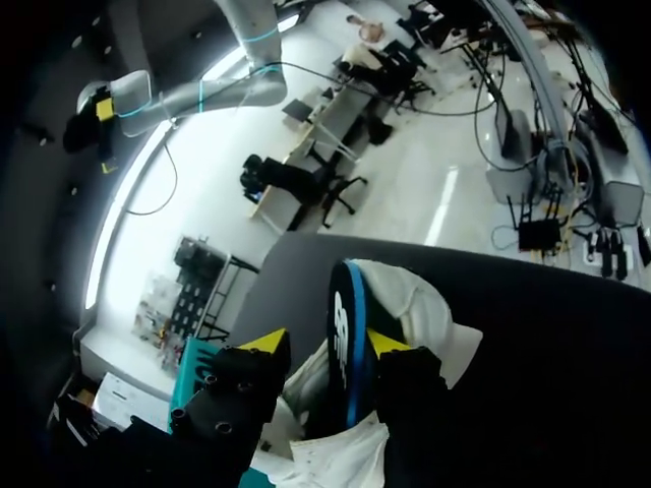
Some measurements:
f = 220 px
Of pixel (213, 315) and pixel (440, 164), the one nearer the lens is pixel (440, 164).
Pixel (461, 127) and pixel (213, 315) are 3.73 m apart.
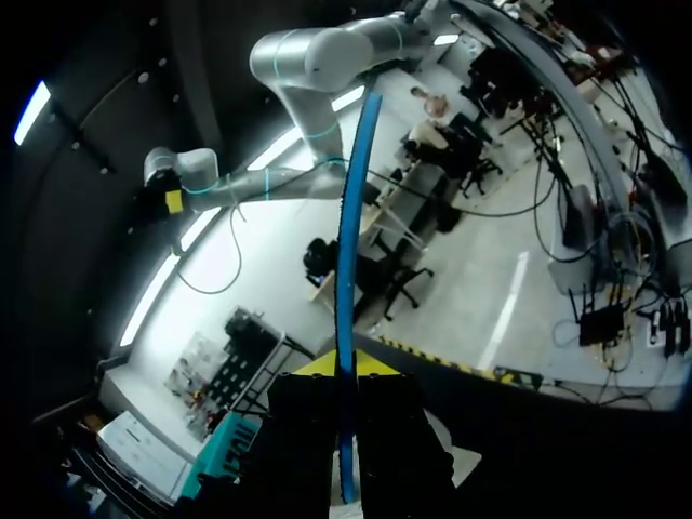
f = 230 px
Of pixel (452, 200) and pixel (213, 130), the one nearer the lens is pixel (213, 130).
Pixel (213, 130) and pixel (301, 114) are 2.53 m apart.
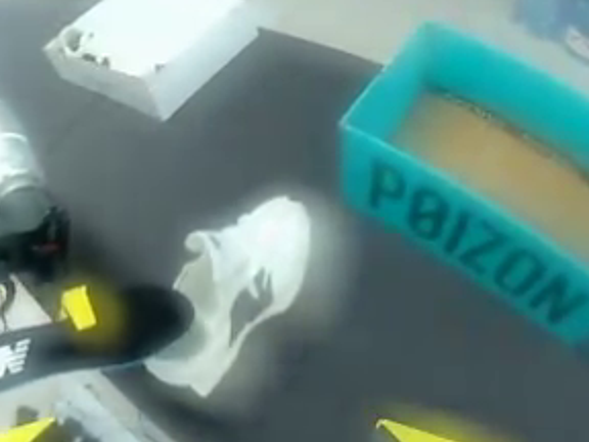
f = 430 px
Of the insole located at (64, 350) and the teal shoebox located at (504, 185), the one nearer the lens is the insole.
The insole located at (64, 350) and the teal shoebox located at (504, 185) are 0.63 m apart.
